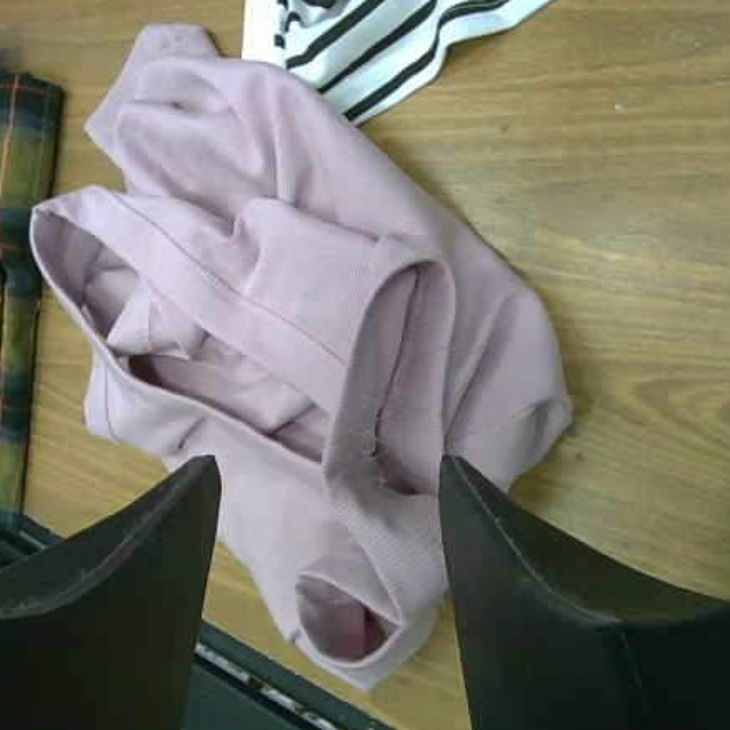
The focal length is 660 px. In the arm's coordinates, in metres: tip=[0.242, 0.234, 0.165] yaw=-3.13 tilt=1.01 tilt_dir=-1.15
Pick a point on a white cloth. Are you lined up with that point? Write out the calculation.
White cloth: pixel (365, 40)
Spot straight below the gripper: (499, 439)
Gap right in the picture ≈ -0.062 m
Gap up in the picture ≈ 0.175 m
Picture right, in the arm's axes = (cos(yaw), sin(yaw)) = (cos(-3.13), sin(-3.13)) = (-1.000, -0.012)
Picture up, in the arm's axes = (-sin(yaw), cos(yaw)) = (0.012, -1.000)
Move = gap right × picture right + gap up × picture up = -0.062 × (-1.000, -0.012) + 0.175 × (0.012, -1.000) = (0.064, -0.174) m
Goal = tip + move = (0.242, 0.234) + (0.064, -0.174) = (0.306, 0.060) m
Length of the move = √(0.064² + (-0.174)²) = 0.185 m
Lined up (within 0.02 m)? 0.185 ≥ 0.02, so no
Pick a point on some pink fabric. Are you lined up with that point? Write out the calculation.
Pink fabric: pixel (294, 319)
Spot straight below the gripper: (499, 439)
Gap right in the picture ≈ -0.095 m
Gap up in the picture ≈ 0.052 m
Picture right, in the arm's axes = (cos(yaw), sin(yaw)) = (cos(-3.13), sin(-3.13)) = (-1.000, -0.012)
Picture up, in the arm's axes = (-sin(yaw), cos(yaw)) = (0.012, -1.000)
Move = gap right × picture right + gap up × picture up = -0.095 × (-1.000, -0.012) + 0.052 × (0.012, -1.000) = (0.096, -0.051) m
Goal = tip + move = (0.242, 0.234) + (0.096, -0.051) = (0.338, 0.183) m
Length of the move = √(0.096² + (-0.051)²) = 0.109 m
Lined up (within 0.02 m)? 0.109 ≥ 0.02, so no
